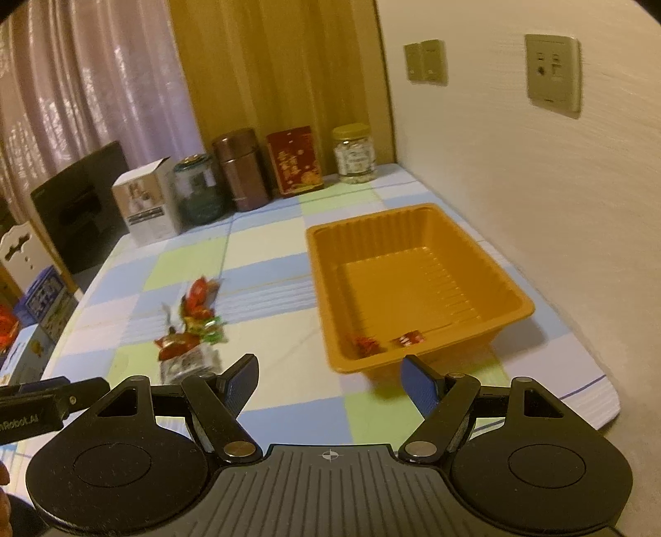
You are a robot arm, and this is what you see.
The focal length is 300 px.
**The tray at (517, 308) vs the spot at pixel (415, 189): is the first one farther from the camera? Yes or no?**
No

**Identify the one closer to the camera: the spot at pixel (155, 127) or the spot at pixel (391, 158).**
The spot at pixel (391, 158)

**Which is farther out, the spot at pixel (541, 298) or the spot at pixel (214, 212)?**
The spot at pixel (214, 212)

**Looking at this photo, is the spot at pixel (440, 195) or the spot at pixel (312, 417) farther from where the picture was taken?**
The spot at pixel (440, 195)

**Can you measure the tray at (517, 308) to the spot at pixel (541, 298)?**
12.2 cm

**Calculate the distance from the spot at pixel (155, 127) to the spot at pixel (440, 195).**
150.3 cm

